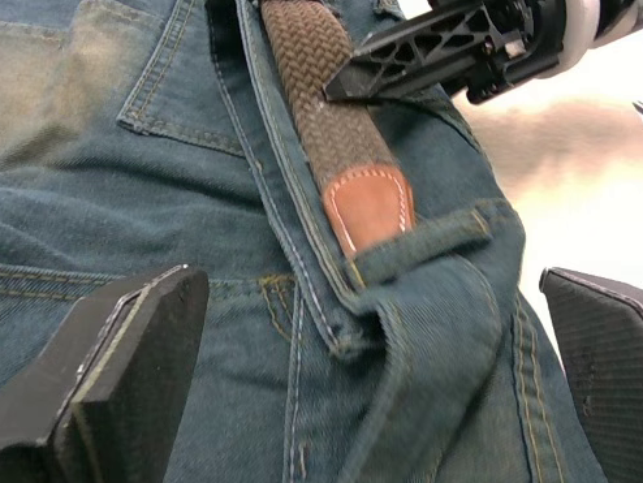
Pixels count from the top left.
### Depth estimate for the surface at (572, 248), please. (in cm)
I'd estimate 23.3 cm.

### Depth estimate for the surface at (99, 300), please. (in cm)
I'd estimate 7.5 cm.

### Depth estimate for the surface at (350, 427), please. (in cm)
I'd estimate 14.3 cm.

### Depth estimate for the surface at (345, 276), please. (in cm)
I'd estimate 16.3 cm.

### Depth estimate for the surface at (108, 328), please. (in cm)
I'd estimate 6.9 cm.

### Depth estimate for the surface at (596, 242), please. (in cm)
I'd estimate 23.6 cm.

